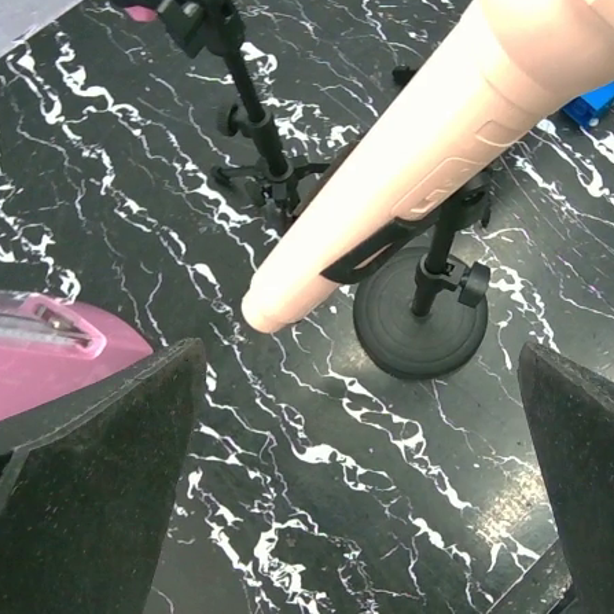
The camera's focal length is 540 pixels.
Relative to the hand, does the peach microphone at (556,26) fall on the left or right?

right

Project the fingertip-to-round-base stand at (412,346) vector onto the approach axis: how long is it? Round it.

17 cm

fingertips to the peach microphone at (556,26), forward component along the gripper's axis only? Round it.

4 cm

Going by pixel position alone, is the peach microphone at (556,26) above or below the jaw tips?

above

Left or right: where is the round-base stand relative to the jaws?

right

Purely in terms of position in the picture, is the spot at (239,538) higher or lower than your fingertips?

lower

